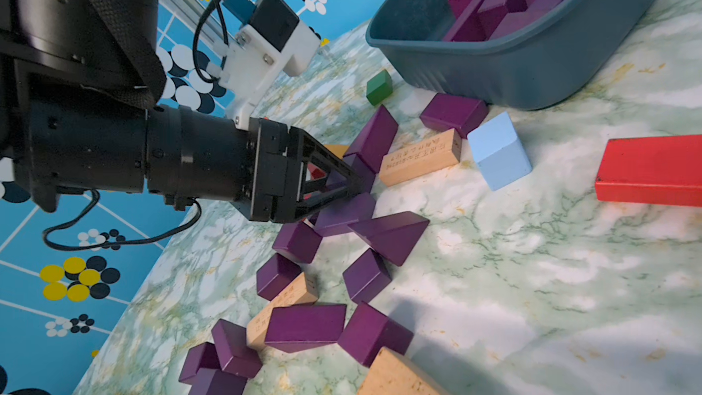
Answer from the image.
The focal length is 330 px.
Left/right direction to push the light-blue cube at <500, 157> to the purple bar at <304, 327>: left.
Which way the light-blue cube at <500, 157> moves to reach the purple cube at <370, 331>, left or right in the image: left.
